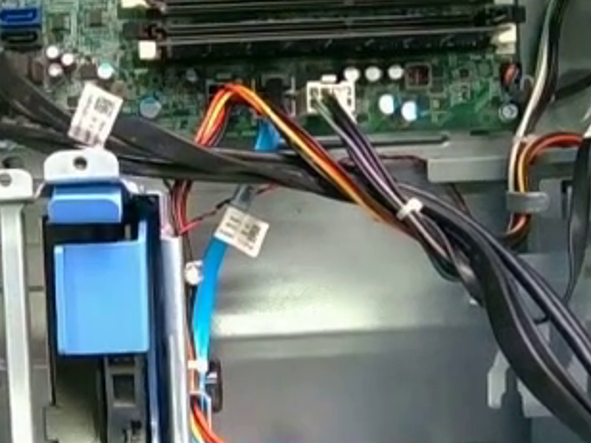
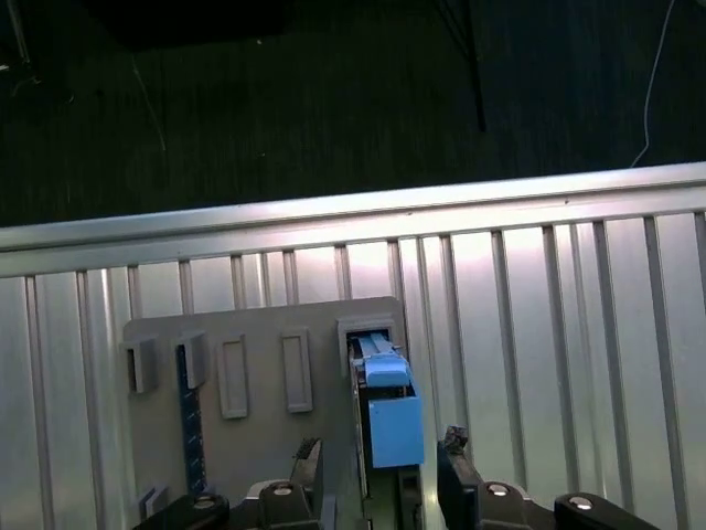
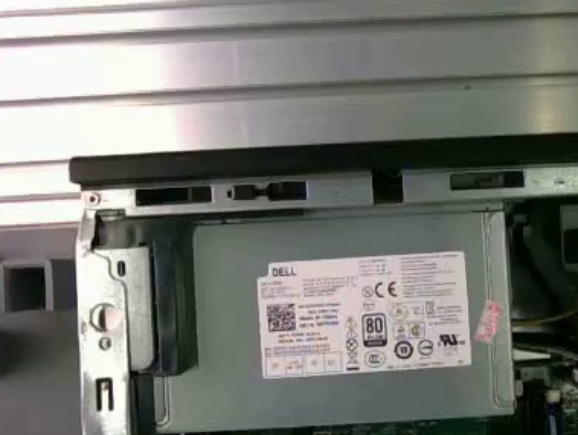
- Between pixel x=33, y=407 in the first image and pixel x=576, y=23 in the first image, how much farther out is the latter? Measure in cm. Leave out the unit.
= 16.8
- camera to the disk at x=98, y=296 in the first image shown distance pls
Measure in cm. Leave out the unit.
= 17.3
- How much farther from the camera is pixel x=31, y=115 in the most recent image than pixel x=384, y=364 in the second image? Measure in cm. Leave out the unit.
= 22.4
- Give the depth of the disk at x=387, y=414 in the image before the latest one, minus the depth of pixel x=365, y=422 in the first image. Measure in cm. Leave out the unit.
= -17.6
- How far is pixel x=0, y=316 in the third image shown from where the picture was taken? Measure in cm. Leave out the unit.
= 38.7
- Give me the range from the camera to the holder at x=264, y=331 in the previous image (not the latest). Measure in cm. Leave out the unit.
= 31.9
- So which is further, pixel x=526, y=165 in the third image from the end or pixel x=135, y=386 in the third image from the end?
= pixel x=526, y=165 in the third image from the end
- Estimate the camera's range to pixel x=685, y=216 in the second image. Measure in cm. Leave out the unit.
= 33.2
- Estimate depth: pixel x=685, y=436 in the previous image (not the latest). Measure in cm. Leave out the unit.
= 32.8
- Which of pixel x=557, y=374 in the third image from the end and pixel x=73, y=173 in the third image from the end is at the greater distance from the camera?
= pixel x=557, y=374 in the third image from the end
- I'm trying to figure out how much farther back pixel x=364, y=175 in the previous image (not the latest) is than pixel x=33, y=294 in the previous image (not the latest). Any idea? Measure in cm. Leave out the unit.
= 79.8
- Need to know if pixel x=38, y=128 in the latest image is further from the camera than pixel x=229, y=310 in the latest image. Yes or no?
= yes
